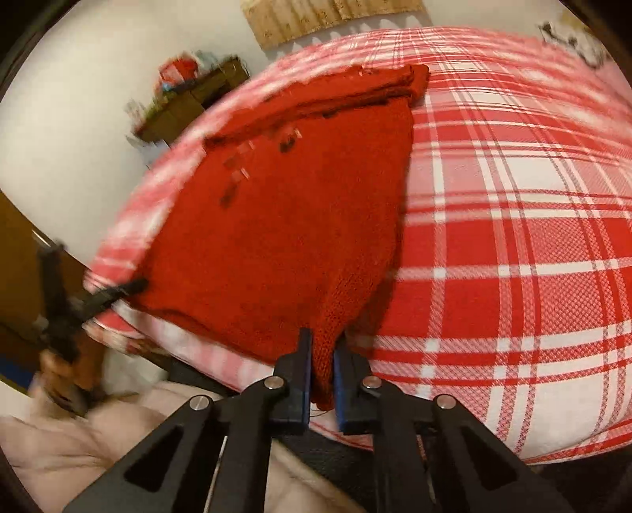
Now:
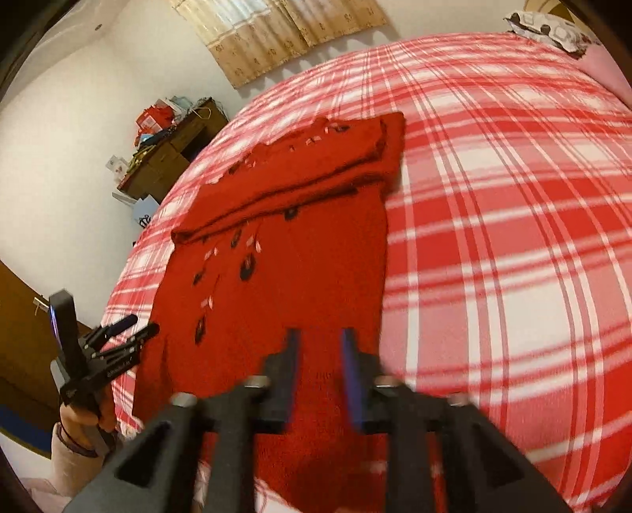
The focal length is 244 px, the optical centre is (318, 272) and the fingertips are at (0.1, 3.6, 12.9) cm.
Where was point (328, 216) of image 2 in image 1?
[363, 114]
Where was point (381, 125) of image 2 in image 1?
[410, 68]
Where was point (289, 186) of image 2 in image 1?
[329, 98]
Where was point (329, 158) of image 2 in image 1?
[365, 82]
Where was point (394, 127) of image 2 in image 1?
[420, 71]
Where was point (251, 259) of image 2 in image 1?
[291, 139]
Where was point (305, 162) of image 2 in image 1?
[343, 86]
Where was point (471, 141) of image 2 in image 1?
[483, 89]
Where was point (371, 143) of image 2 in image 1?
[402, 75]
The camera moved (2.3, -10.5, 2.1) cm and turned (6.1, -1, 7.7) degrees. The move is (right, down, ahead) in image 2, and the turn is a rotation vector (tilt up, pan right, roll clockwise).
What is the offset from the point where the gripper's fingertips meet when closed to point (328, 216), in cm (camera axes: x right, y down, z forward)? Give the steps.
In image 1: (363, 114)
Lens distortion: too large to triangulate
Depth by eye ≈ 22.2 cm
Right of the camera = (x - centre x) · depth / focal length = (328 - 318) · 22.2 / 244 = 0.9 cm
Down from the camera = (y - centre y) · depth / focal length = (216 - 272) · 22.2 / 244 = -5.1 cm
From the fingertips = (right, down, depth) - fingertips = (0.9, -5.1, 22.2) - (0.1, 3.6, 12.9) = (0.8, -8.7, 9.3) cm
Between the fingers? no
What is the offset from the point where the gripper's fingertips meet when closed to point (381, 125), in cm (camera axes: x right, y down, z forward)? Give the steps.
In image 1: (410, 68)
Lens distortion: too large to triangulate
Depth by eye ≈ 24.5 cm
Right of the camera ≈ 7.5 cm
Down from the camera ≈ -17.5 cm
From the fingertips = (right, down, depth) - fingertips = (7.5, -17.5, 24.5) - (0.1, 3.6, 12.9) = (7.4, -21.1, 11.6) cm
Between the fingers? no
